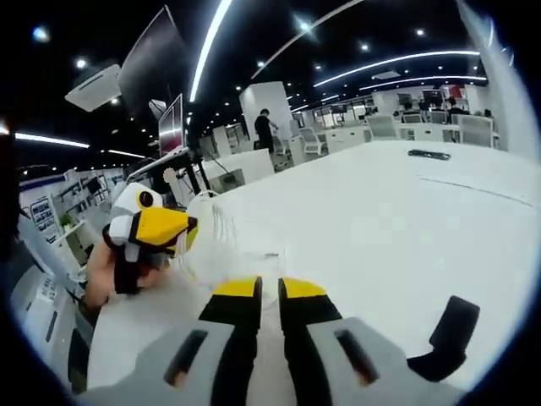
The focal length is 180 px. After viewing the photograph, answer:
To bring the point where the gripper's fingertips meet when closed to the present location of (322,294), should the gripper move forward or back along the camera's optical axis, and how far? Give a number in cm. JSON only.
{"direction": "back", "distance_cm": 4.5}

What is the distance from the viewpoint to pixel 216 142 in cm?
493.2

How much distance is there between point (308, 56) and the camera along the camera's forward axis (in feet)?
10.251

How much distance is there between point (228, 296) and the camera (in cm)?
8.4

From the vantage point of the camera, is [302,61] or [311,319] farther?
[302,61]

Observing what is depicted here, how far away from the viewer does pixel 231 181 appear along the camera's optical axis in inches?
84.68

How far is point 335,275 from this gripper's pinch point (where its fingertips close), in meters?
0.048

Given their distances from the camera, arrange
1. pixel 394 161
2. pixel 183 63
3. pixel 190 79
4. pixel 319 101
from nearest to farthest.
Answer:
pixel 394 161 < pixel 183 63 < pixel 190 79 < pixel 319 101

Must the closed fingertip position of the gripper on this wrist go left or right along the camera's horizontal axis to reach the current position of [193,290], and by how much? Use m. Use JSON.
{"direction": "left", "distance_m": 0.092}

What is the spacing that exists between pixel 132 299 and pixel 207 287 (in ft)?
0.384

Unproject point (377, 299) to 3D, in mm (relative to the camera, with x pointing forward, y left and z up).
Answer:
(100, -80, -72)

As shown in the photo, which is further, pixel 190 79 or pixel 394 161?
pixel 190 79

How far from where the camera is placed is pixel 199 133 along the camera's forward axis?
5.093 meters

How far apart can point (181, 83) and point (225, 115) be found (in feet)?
7.042

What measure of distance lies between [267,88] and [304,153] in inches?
93.78

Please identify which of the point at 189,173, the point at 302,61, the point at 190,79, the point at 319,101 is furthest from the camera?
the point at 319,101

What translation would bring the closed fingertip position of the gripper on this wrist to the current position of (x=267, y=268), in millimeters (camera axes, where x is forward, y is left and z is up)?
(46, 14, -13)

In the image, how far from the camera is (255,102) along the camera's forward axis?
4090 millimetres

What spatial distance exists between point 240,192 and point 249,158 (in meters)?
1.588

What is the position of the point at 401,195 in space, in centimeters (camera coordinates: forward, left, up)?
(22.5, -20.6, 0.8)

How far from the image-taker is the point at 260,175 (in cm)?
207.1

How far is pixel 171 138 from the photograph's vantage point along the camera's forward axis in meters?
0.673

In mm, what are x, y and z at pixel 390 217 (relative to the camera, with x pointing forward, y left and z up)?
(187, -151, -21)

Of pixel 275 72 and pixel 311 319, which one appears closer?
pixel 311 319

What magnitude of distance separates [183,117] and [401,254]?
757 mm

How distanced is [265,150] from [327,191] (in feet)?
5.978

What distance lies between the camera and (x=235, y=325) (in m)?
0.061
